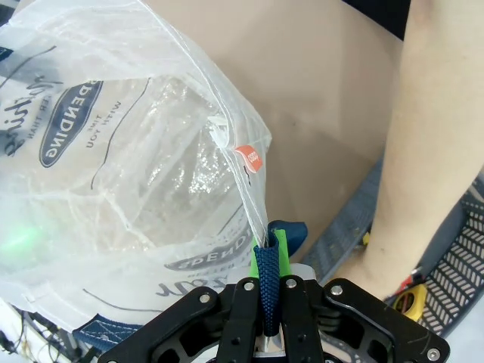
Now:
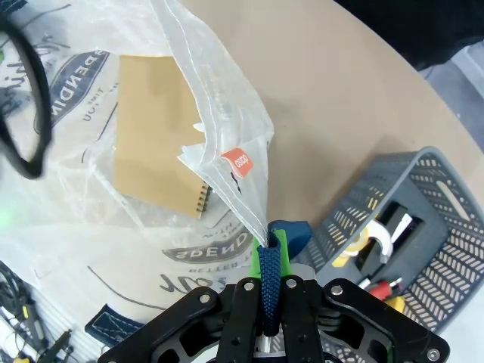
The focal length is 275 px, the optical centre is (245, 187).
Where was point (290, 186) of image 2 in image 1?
[294, 192]
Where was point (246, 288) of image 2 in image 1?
on the gripper
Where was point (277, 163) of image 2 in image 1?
[280, 170]
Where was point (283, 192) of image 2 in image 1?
[288, 198]
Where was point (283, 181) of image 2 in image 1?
[286, 188]
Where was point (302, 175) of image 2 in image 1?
[306, 181]
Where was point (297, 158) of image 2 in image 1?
[300, 164]
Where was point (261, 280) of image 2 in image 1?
on the gripper
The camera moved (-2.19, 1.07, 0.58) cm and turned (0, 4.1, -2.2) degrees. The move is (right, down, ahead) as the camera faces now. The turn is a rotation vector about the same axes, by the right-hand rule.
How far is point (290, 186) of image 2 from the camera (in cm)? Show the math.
Match in image 1: (294, 192)
Lens distortion: small
Corrected for the turn = (294, 192) rotated by (0, -4.1, 2.2) degrees = (274, 193)
Parallax in x = 274 − 290 = -16 px
Pixels from centre = 274 − 245 = 29 px
Depth = (focal length × move right − pixels from centre × move ahead) / parallax = (275 × (-2.19) − 29 × 0.58) / (-16) = (-602.25 − 16.82) / (-16) = -619.07 / (-16) = 38.7 cm
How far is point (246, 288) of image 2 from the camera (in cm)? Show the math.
Match in image 1: it moves with the camera, so can't triangulate
Depth by eye ≈ 10.5 cm
